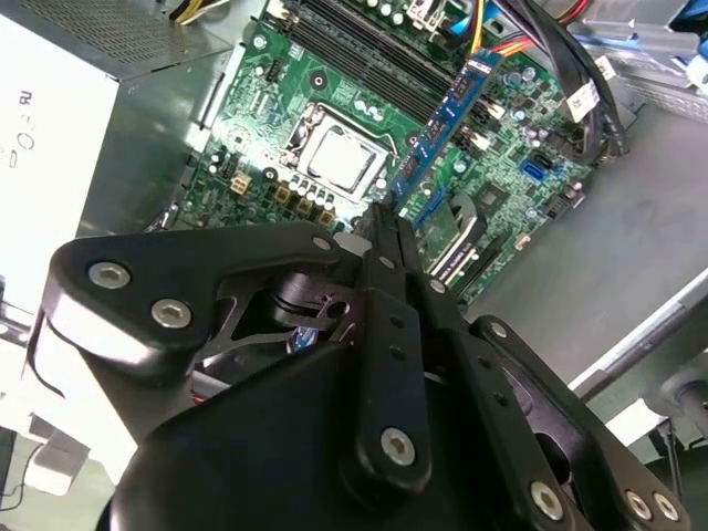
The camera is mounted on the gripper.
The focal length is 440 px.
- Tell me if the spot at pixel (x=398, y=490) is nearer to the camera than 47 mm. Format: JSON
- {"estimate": false}
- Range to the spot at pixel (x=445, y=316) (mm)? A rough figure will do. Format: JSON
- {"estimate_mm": 113}
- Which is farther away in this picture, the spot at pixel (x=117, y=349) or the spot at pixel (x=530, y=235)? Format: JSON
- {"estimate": "spot at pixel (x=530, y=235)"}
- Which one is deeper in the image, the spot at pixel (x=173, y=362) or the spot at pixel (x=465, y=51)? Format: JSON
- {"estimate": "spot at pixel (x=465, y=51)"}
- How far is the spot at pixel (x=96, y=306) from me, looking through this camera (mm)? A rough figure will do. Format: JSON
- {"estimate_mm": 67}
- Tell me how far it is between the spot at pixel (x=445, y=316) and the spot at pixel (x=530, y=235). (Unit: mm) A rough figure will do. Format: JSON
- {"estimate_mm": 249}
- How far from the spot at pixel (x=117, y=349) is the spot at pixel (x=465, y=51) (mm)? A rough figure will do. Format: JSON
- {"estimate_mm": 265}
